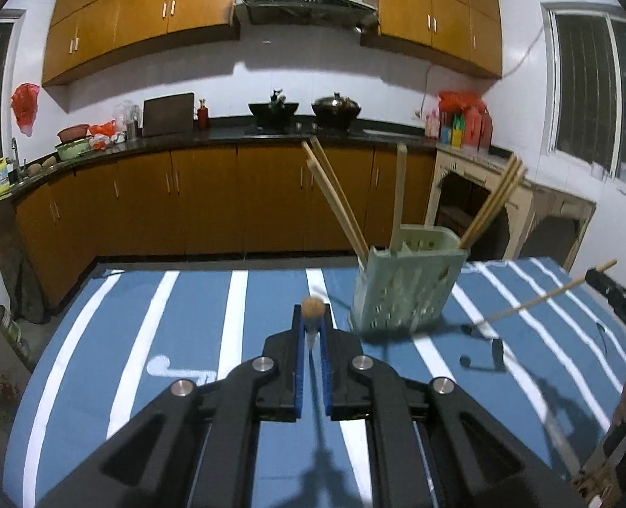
**Of the spot at (523, 271) and the spot at (409, 99), which sits deeper in the scene?**
the spot at (409, 99)

**Out of the spot at (122, 394) and the spot at (248, 224), which one is the farther away?**
the spot at (248, 224)

**Can you tell me which is farther away, the spot at (123, 169) or the spot at (427, 63)?**
the spot at (427, 63)

